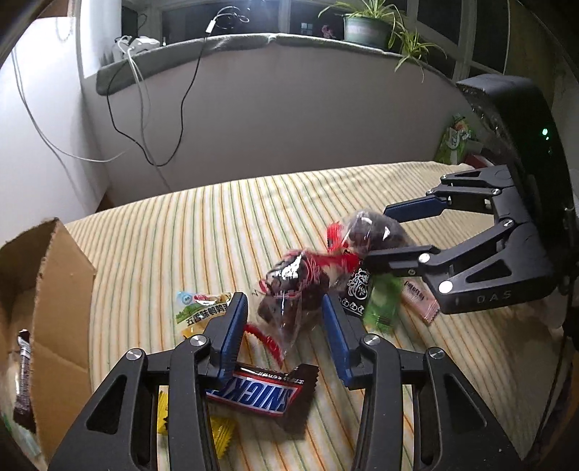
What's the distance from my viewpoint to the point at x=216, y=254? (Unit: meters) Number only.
0.169

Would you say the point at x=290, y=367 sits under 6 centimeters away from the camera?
No

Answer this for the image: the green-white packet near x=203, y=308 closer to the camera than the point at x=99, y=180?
Yes

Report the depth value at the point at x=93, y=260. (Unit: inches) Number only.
6.1

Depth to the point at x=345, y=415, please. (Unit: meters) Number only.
0.095

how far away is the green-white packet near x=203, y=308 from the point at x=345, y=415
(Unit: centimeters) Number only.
10.4

